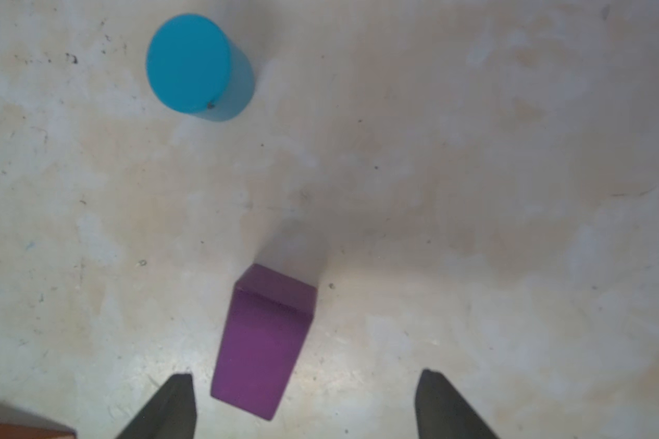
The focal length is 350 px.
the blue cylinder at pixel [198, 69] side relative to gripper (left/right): left
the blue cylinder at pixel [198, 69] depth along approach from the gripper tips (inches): 1.7
